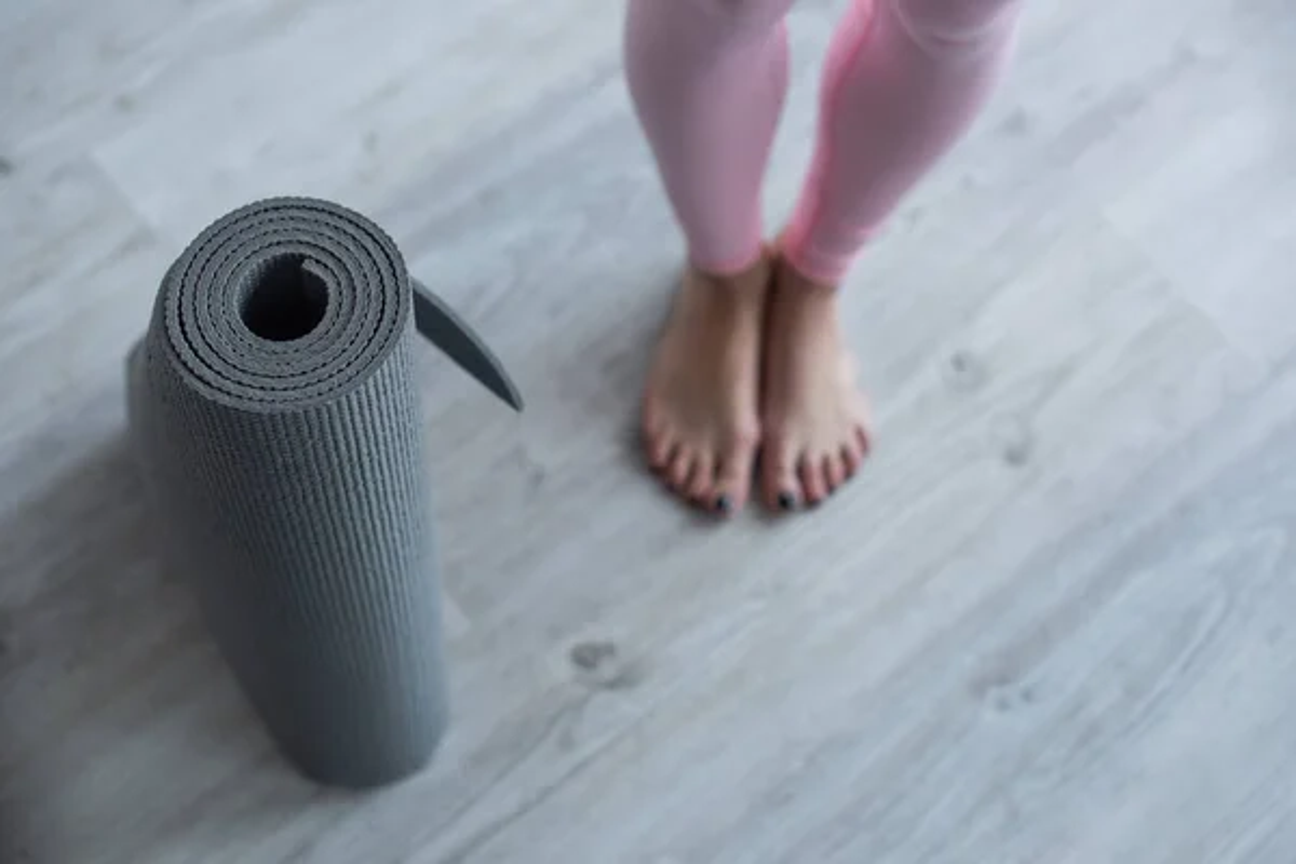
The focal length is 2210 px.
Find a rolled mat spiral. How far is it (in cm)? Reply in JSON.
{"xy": [305, 476], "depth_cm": 169.0}
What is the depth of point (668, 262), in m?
2.517
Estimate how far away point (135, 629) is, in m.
2.310
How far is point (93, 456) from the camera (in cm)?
236.8
